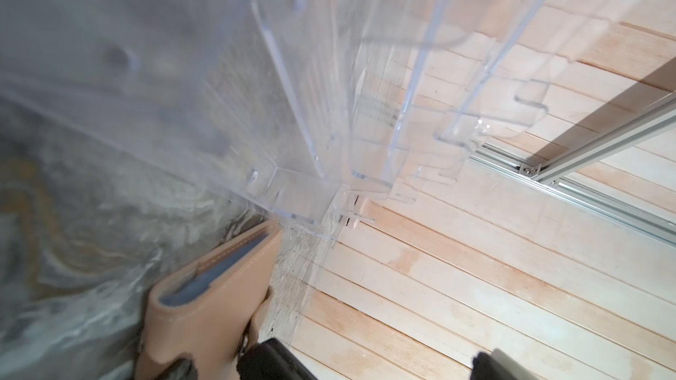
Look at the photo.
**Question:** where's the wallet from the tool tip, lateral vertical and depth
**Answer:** 43 mm left; 16 mm up; 11 mm forward

